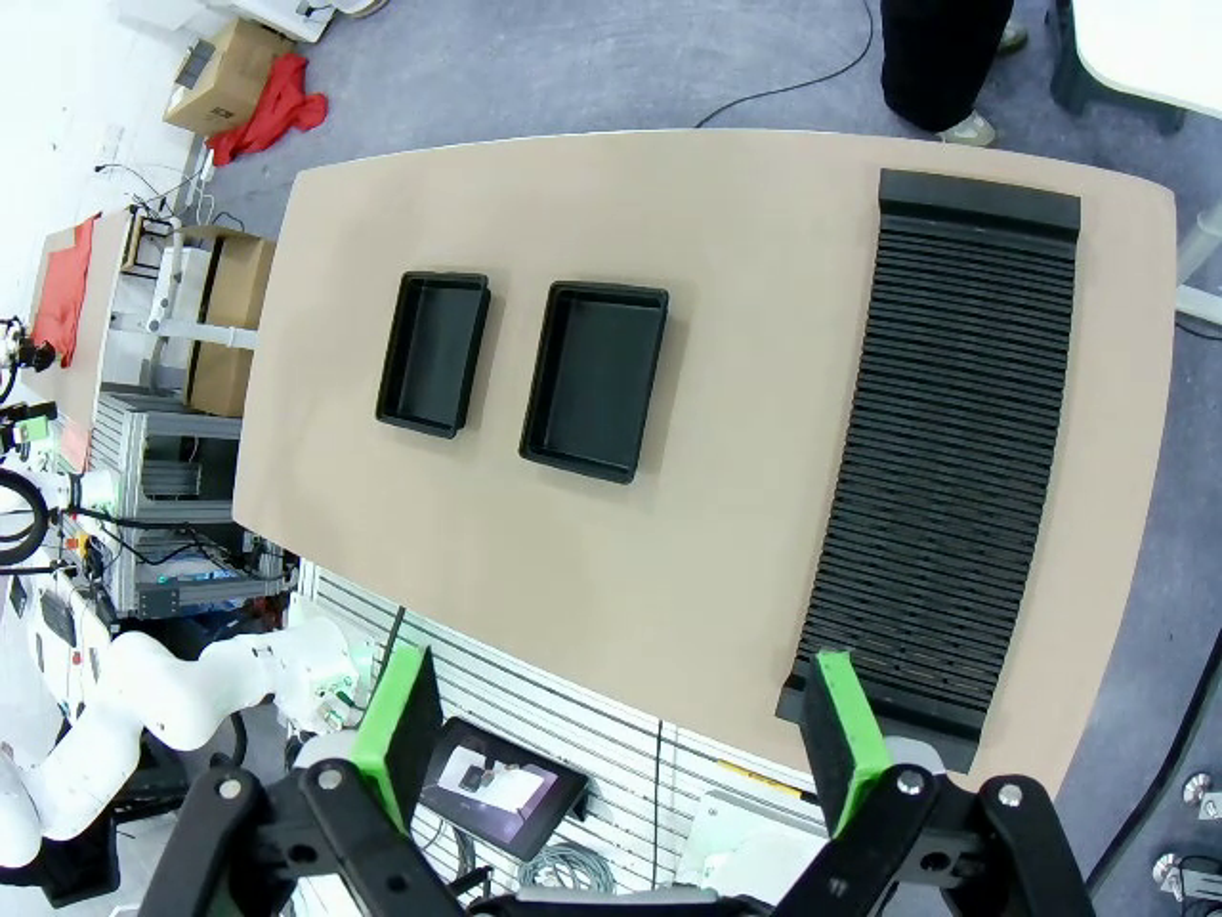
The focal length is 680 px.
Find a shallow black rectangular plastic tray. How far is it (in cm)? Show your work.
Pixel: (600, 342)
Edge pixels: (575, 470), (611, 285)
Span in the image = sqrt((611 - 575)**2 + (470 - 285)**2) = 188 px
Real span ~ 18.9 cm
Depth = focal length * real span / span in the image = 680 * 18.9 / 188 = 68.4 cm
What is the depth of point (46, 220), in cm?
228.4
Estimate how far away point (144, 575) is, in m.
1.798
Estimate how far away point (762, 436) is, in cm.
61.4
